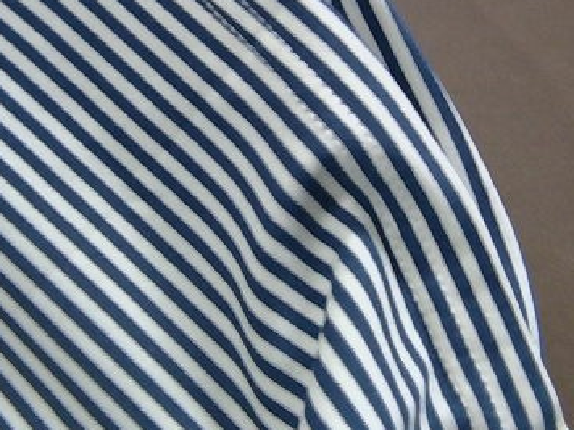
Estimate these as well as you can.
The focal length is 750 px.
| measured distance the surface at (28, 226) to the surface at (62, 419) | 0.05 meters |
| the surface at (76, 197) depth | 0.20 meters |
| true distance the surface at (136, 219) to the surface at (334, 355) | 0.06 meters |
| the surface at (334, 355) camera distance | 0.18 meters |
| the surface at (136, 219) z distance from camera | 0.20 meters |
